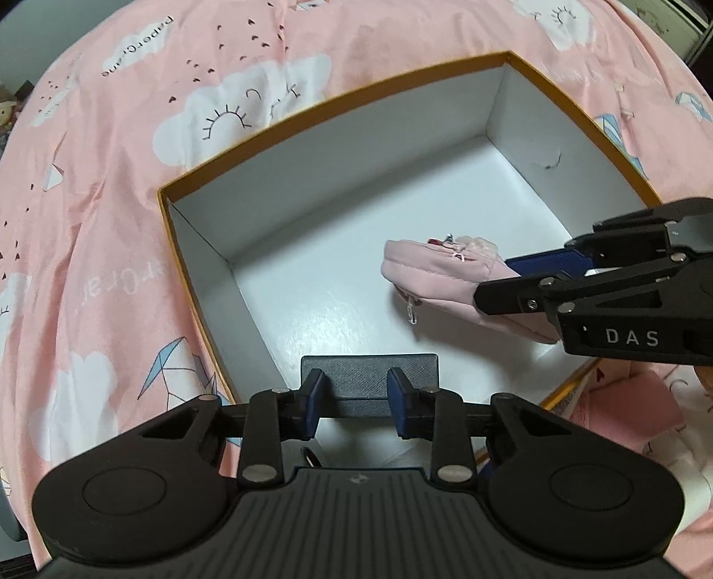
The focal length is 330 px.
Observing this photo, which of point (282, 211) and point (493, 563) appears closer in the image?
point (493, 563)

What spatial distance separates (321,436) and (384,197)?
8.14 inches

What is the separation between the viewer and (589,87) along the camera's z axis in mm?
263

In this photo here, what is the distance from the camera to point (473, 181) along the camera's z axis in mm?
291

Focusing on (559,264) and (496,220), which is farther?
(496,220)

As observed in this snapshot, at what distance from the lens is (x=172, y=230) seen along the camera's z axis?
16.4 centimetres

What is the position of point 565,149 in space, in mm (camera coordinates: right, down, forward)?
(175, -126, 221)

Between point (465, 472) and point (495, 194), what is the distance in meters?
0.28

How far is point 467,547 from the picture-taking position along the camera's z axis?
41 millimetres

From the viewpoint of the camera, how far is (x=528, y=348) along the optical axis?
0.803 feet

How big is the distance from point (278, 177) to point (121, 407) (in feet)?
0.70

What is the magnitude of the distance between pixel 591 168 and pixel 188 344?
360 mm

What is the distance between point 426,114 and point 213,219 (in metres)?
0.18

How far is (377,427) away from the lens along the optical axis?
23.2cm

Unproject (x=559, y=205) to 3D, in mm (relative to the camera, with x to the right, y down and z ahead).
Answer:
(190, -88, 265)

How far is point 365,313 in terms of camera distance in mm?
260

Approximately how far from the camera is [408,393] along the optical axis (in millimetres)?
112

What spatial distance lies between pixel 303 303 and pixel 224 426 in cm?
17.6

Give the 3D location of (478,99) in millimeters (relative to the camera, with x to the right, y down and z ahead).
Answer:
(109, -180, 248)

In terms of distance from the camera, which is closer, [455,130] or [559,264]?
[559,264]

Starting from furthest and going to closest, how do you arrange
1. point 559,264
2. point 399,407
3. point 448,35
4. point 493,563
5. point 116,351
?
point 448,35 → point 116,351 → point 559,264 → point 399,407 → point 493,563

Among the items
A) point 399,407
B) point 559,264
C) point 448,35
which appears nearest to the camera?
point 399,407

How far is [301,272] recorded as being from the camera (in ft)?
0.89
